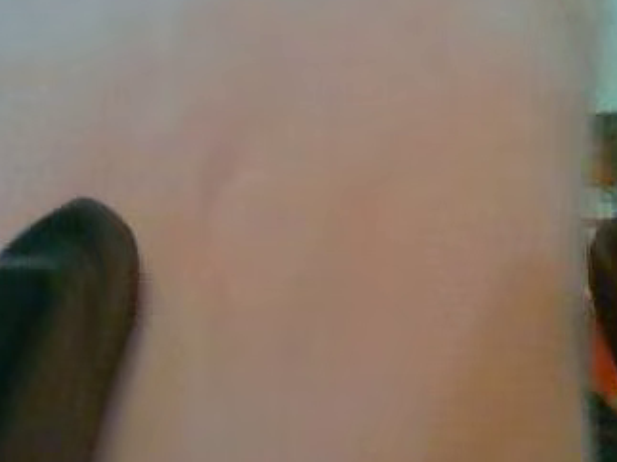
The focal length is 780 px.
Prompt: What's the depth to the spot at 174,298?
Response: 10.5 cm.

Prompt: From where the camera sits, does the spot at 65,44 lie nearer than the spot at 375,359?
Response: Nope.

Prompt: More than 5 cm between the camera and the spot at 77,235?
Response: Yep.

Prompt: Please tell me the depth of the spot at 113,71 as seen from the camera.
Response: 13.2 cm.

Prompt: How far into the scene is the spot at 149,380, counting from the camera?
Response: 9.7 cm.

